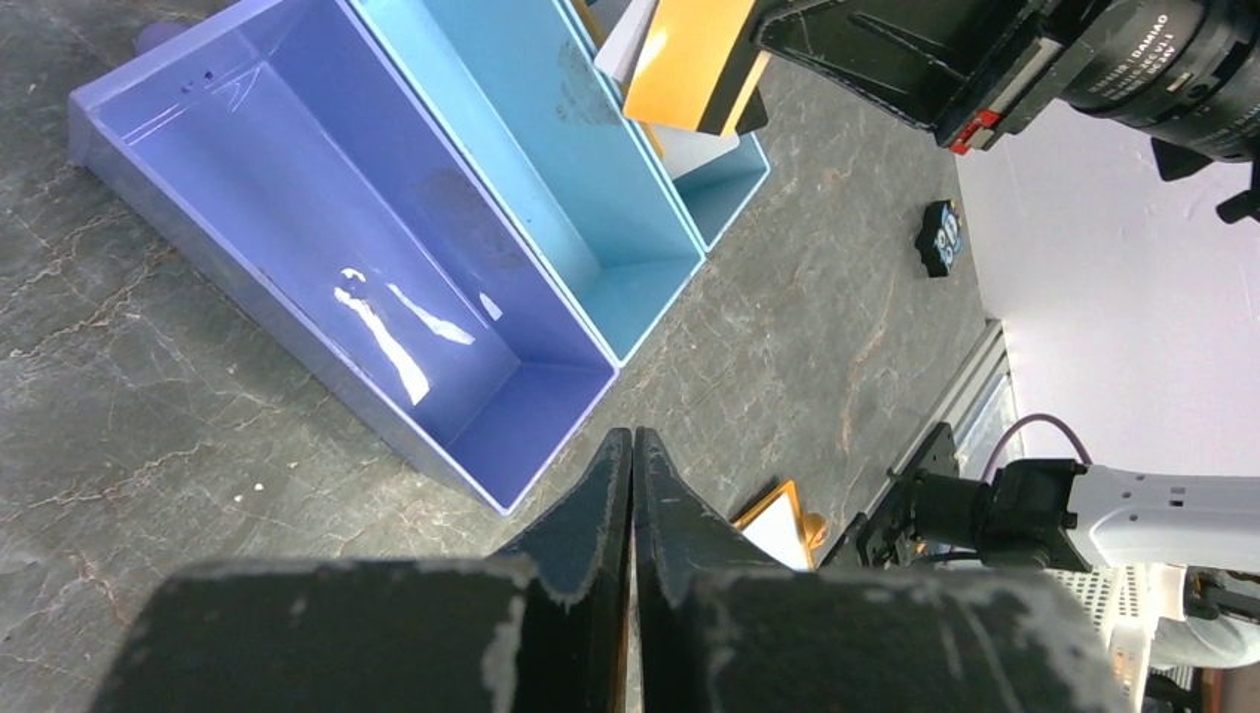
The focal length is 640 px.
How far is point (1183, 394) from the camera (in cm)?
68.7
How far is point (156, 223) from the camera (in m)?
0.202
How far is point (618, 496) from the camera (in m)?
0.101
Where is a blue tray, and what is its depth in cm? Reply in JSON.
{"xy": [260, 134], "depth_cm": 23.2}
